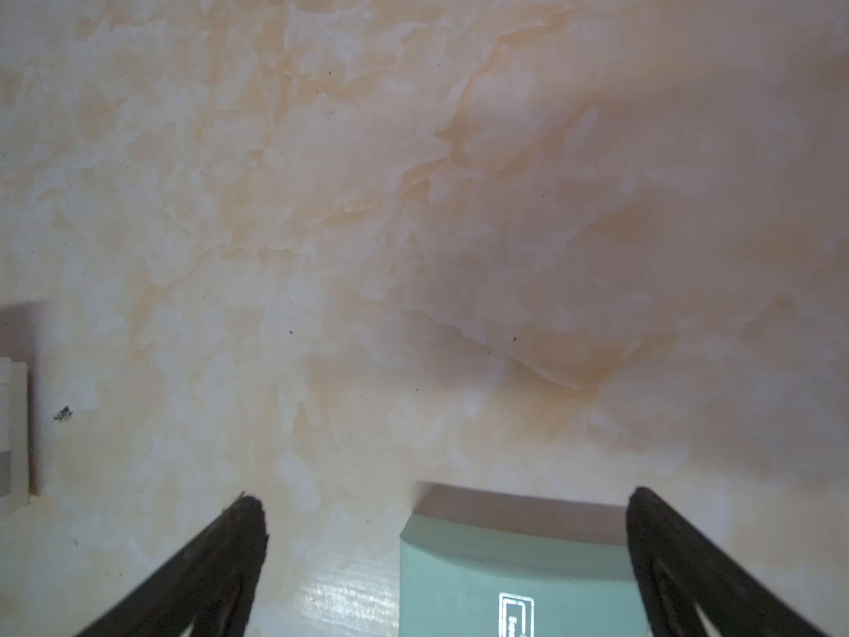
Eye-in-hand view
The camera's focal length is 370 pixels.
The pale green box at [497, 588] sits 4 centimeters from the gripper's fingertips.
